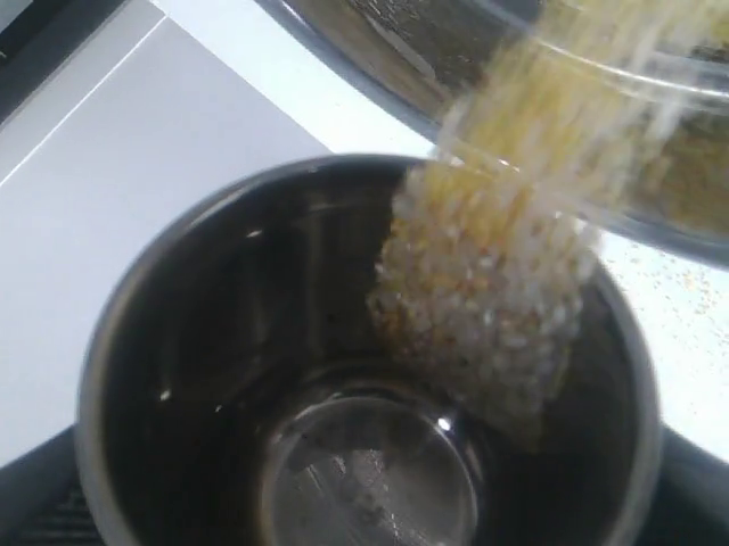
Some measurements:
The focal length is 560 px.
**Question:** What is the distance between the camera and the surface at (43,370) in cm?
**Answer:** 73 centimeters

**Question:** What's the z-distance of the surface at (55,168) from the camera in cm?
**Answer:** 76 centimeters

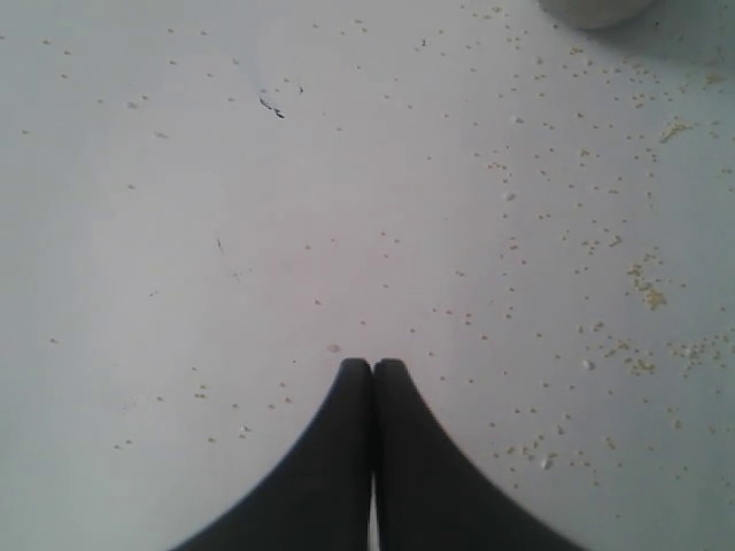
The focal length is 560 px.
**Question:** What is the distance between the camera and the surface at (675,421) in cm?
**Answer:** 27 centimeters

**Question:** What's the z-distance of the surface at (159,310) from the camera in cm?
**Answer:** 25 centimeters

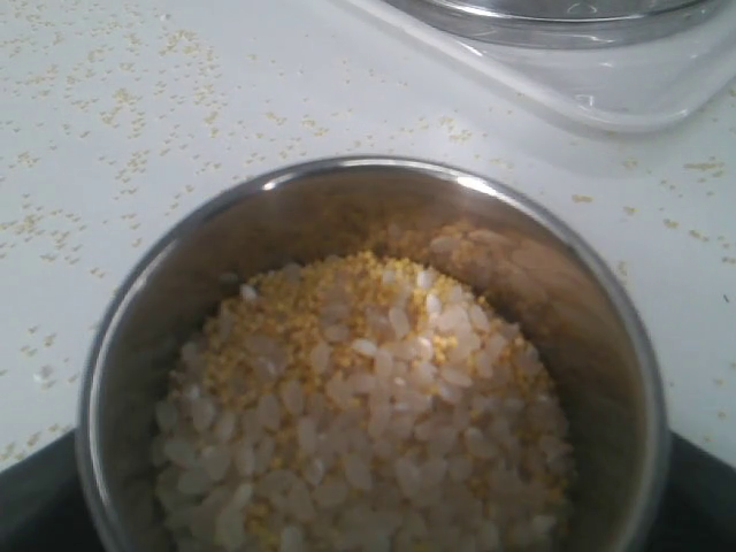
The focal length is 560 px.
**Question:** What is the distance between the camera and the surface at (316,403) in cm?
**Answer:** 9 centimeters

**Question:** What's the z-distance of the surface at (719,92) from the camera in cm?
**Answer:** 23 centimeters

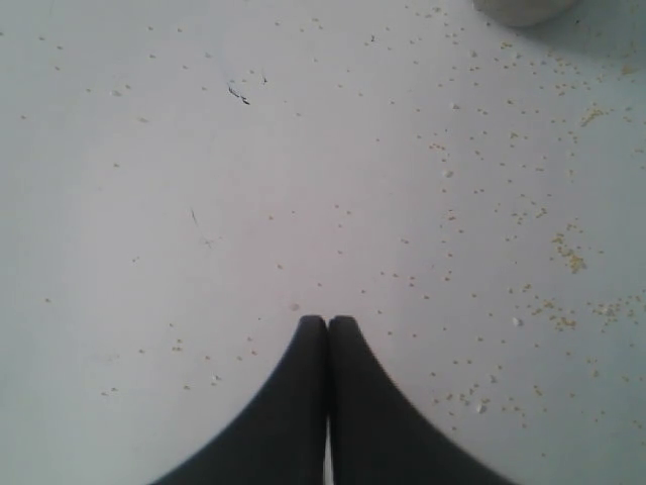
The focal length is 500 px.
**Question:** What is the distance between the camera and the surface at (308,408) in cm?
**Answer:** 8 centimeters

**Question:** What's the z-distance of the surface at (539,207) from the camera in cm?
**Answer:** 28 centimeters

